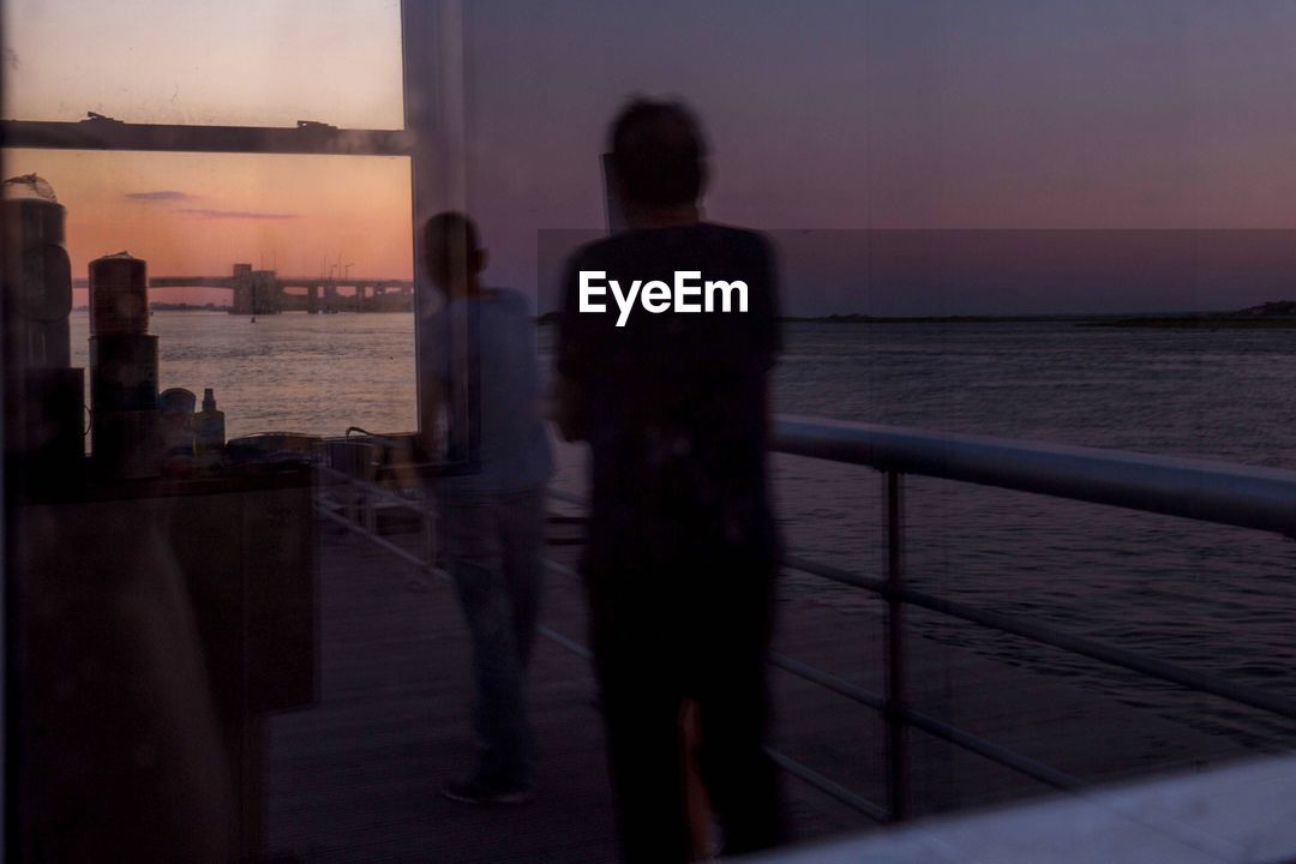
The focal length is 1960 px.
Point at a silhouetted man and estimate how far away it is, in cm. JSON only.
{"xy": [673, 491], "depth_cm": 461.4}
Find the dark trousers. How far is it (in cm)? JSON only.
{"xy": [676, 670], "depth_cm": 469.2}
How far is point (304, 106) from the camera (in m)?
4.338
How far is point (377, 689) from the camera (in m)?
5.693
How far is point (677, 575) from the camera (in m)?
4.643
